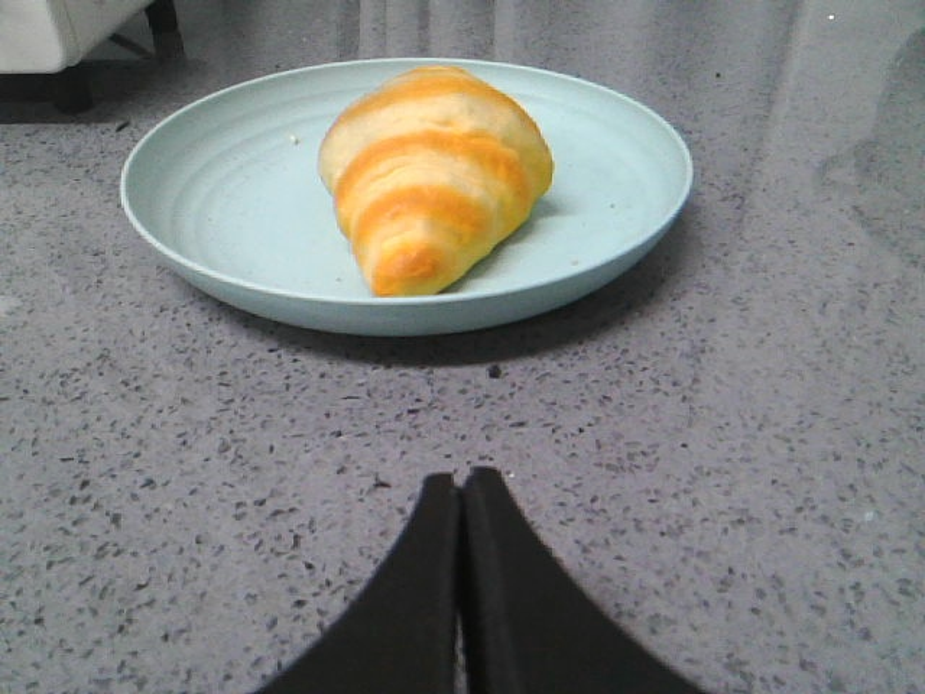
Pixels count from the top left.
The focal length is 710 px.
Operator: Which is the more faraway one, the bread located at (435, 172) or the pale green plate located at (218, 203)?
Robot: pale green plate
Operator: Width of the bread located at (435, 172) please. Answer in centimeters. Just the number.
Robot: 8
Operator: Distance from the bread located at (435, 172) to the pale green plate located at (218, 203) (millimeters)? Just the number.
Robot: 101
